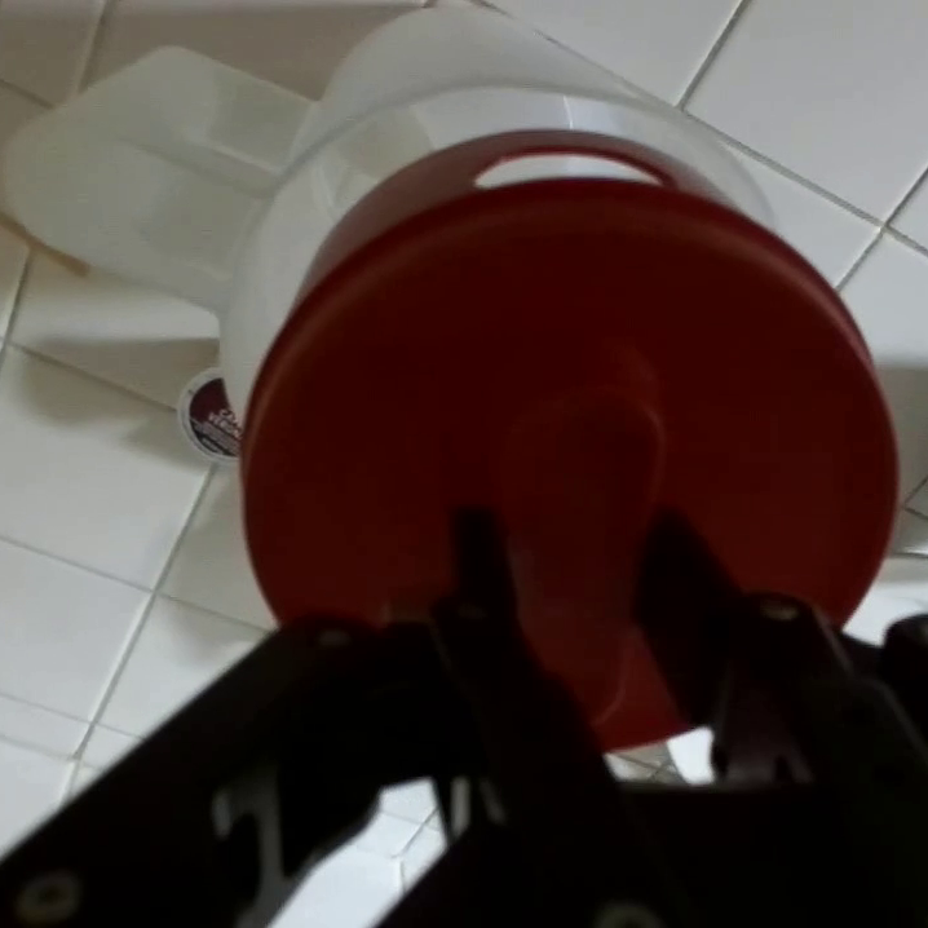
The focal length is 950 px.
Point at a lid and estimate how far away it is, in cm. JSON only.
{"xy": [568, 357], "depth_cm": 15.0}
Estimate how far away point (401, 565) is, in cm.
17.4
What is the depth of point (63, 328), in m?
0.441
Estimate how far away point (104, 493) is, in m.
0.488
